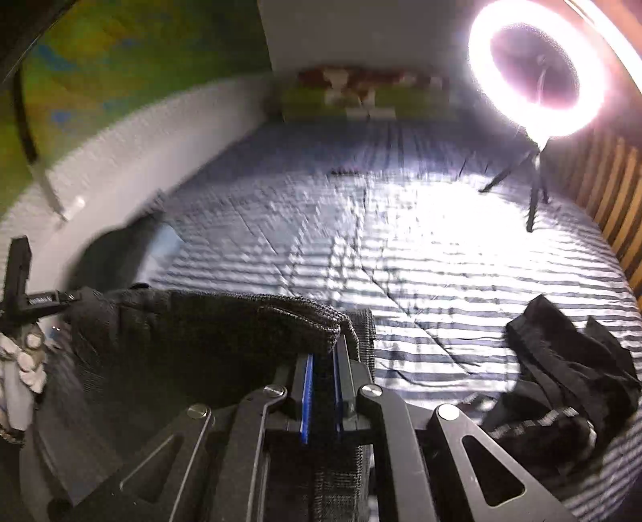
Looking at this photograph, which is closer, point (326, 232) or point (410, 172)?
point (326, 232)

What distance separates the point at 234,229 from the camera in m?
0.501

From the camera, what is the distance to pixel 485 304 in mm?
281

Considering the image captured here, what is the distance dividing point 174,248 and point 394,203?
491mm

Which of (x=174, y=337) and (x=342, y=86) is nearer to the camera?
(x=174, y=337)

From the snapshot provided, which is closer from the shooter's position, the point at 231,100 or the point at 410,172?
the point at 410,172

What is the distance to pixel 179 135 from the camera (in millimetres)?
765

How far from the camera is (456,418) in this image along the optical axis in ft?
0.197

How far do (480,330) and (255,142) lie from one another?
1.187m

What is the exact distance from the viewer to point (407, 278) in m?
0.335

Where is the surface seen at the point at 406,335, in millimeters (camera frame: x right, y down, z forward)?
(95, 68, 277)

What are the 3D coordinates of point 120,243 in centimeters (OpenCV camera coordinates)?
(-47.6, -8.0, 41.9)

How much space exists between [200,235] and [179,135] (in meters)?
0.631

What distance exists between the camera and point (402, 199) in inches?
18.49

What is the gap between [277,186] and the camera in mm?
608

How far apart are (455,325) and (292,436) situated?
0.269 meters

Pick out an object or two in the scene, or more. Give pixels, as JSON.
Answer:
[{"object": "pants", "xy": [209, 321]}, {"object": "crumpled black garment", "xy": [562, 386]}, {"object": "ring light", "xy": [538, 68]}]

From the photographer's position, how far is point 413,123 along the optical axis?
2.974 feet
